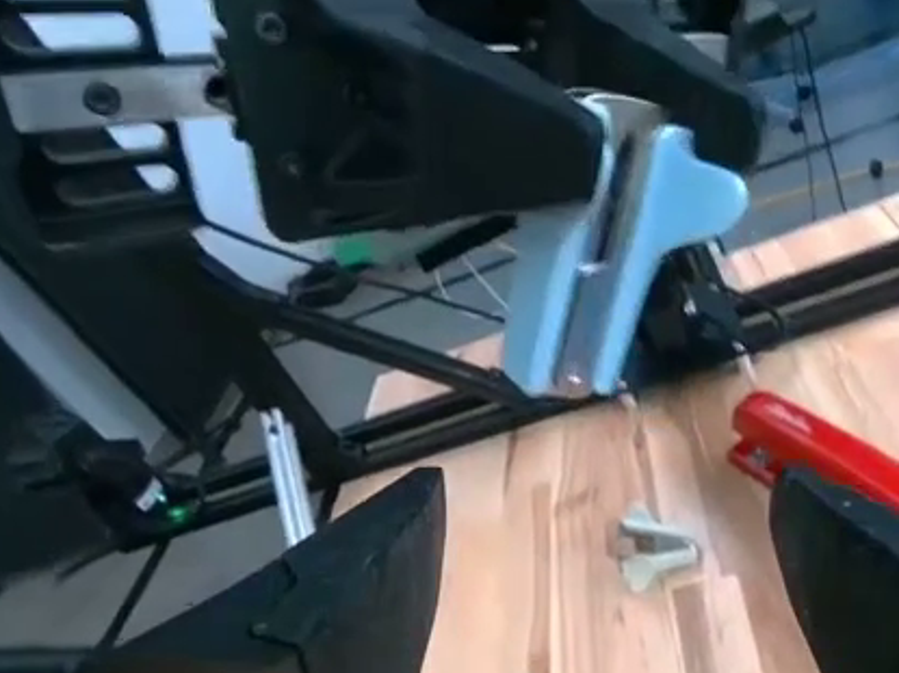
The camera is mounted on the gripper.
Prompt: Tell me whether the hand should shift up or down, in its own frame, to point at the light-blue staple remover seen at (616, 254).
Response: Shift up.

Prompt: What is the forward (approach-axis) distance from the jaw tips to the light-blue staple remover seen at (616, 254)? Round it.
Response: Close to 3 centimeters.

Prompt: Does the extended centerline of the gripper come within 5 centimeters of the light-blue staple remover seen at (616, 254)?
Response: yes

